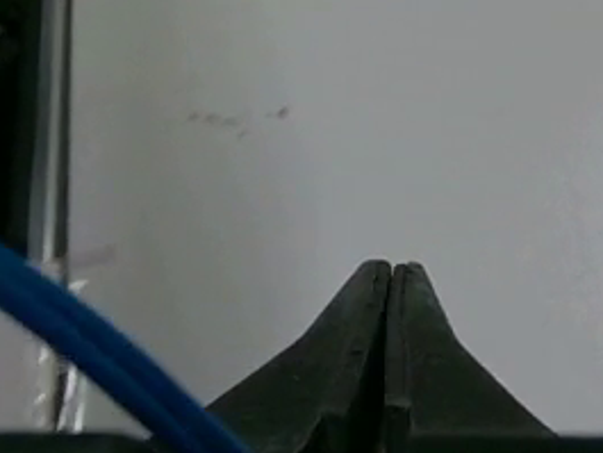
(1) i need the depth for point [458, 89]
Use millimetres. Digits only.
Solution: 280
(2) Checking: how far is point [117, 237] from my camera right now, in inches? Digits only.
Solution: 12.8
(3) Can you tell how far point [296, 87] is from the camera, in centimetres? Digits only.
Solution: 31.2
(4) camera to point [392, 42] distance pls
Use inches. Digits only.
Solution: 11.8
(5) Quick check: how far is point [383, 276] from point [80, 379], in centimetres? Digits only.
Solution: 19.2
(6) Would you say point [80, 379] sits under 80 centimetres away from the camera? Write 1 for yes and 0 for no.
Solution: 1
